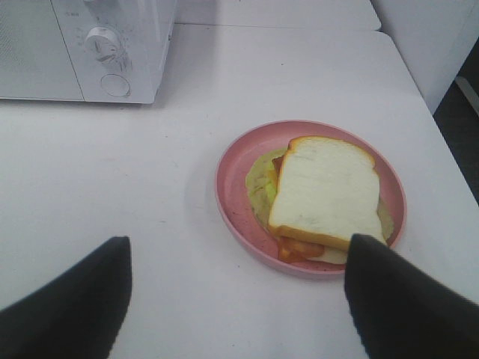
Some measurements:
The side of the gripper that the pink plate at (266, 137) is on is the right.
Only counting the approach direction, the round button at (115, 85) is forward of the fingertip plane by 39.8 cm.
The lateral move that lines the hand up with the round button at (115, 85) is 15.3 cm left.
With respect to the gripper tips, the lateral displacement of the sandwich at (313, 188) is 8.2 cm right.
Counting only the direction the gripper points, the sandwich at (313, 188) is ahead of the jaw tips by 24.8 cm.
